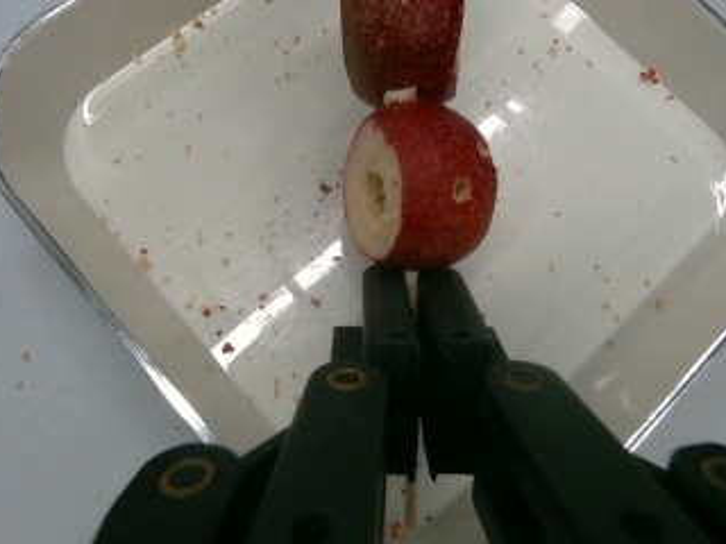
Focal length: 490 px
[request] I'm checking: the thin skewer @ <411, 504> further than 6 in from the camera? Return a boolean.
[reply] false
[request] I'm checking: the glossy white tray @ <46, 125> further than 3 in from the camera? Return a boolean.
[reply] true
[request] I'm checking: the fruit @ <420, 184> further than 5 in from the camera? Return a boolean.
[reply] false
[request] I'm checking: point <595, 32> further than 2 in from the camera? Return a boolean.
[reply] true
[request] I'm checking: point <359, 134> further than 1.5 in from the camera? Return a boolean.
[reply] true
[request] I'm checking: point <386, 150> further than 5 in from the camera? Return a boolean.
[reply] false
